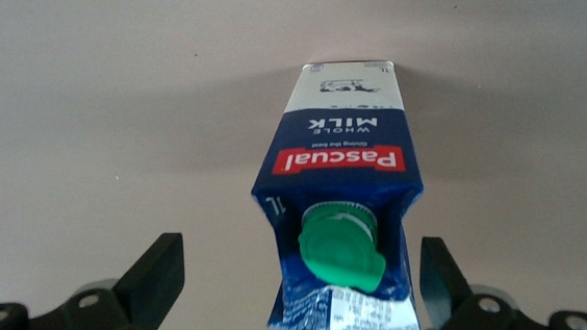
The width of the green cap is 3.0cm.
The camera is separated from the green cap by 15.5cm.
